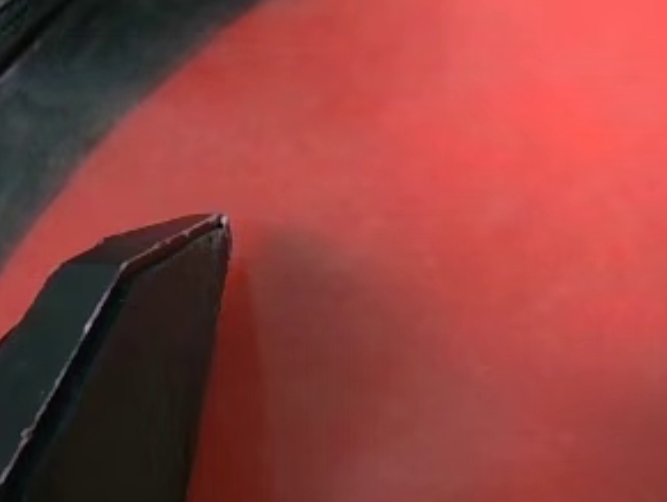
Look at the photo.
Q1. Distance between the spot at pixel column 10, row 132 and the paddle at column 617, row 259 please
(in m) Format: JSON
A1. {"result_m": 0.078}

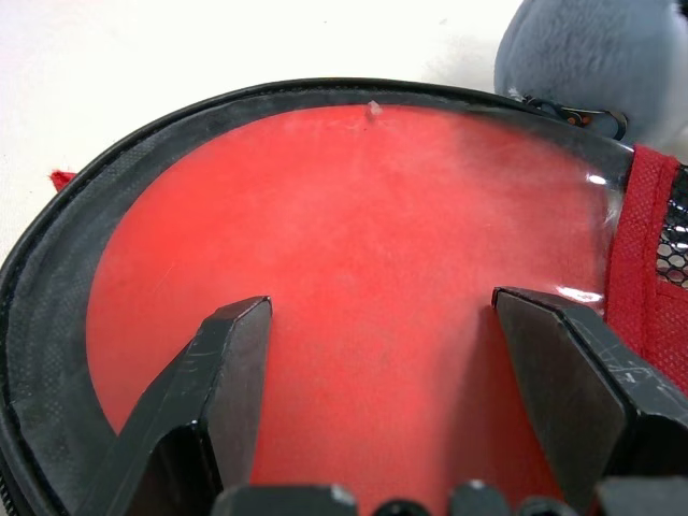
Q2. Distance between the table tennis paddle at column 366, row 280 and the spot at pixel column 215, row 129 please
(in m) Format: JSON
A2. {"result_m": 0.079}

